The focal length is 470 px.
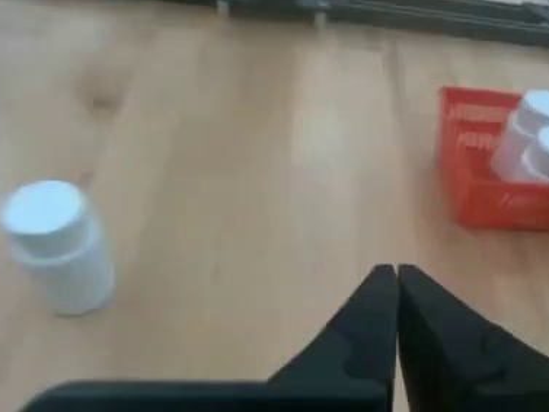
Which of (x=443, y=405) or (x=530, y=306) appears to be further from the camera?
(x=530, y=306)

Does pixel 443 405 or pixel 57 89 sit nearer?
pixel 443 405

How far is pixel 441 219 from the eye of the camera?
0.349m

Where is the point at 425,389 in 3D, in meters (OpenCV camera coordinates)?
(0.025, 0.031, 0.075)

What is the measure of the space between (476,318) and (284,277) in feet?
0.777

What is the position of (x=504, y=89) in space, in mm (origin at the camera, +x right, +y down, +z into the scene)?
(248, -127, 486)

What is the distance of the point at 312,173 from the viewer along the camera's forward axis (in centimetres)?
37.6

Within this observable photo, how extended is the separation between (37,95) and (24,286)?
19.6 cm

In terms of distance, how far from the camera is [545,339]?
0.912 ft

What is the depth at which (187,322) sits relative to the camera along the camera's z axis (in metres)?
0.284

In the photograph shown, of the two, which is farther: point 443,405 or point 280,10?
point 280,10

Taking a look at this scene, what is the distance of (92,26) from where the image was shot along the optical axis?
1.683ft

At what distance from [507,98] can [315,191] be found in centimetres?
17.9

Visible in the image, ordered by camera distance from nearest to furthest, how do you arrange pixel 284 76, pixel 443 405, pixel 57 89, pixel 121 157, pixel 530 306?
pixel 443 405
pixel 530 306
pixel 121 157
pixel 57 89
pixel 284 76

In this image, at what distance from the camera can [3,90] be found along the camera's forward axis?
42.9 centimetres

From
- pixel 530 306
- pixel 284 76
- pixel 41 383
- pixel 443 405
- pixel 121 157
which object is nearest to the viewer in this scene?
pixel 443 405

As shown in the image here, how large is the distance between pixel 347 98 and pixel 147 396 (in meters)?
0.441

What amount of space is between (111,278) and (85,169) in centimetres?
11.2

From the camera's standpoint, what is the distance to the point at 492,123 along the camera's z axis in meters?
0.385

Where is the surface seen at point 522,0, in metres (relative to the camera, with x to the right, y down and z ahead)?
(0.338, -0.282, 0.614)

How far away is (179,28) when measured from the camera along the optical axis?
52.5 cm

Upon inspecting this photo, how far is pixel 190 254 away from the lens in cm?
31.9

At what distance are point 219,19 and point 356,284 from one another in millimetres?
368
